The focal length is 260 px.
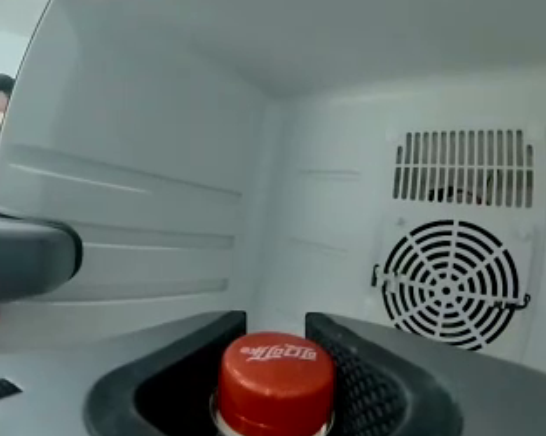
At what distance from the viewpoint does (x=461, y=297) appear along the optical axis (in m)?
0.147

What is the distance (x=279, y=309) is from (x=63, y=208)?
19.3 cm

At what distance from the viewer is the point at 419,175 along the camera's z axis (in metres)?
0.167

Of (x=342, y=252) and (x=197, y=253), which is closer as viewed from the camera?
(x=342, y=252)

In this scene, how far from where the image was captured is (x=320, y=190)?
219mm

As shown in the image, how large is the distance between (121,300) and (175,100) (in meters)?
0.165

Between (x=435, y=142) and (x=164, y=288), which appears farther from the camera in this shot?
(x=164, y=288)

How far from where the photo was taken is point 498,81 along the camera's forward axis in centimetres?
12.8

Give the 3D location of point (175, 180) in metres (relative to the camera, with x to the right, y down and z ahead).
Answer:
(-0.080, -0.030, 0.207)

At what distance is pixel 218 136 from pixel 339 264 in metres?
0.149

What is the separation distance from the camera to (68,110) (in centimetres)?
14.1

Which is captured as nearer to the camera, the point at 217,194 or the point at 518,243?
the point at 518,243

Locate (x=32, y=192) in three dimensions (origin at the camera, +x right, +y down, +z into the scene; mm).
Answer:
(-155, -11, 136)

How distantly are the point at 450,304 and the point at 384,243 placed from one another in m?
0.061

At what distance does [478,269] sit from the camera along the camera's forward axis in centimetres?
14.0

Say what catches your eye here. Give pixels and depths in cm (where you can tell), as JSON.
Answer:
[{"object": "round fan grille", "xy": [450, 283], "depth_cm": 15.1}, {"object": "soda bottle", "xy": [274, 391]}]

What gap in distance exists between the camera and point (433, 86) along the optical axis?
15.7 cm

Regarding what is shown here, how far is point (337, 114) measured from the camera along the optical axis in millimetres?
210
